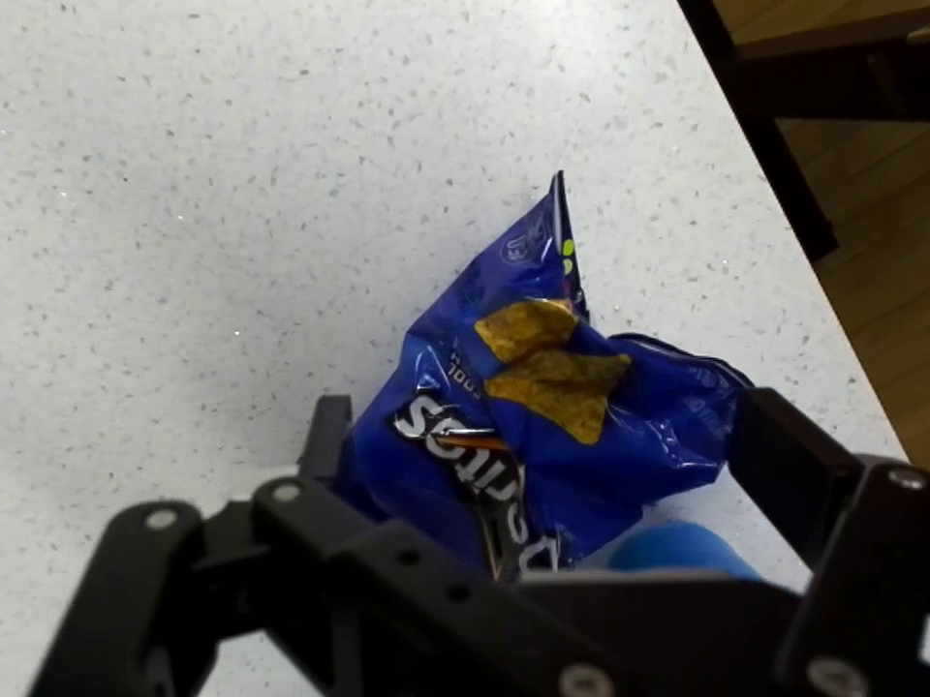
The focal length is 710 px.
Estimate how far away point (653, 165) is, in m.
0.250
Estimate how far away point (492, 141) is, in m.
0.248
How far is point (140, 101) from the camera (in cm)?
24.5
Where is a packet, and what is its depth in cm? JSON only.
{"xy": [539, 424], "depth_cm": 23.3}
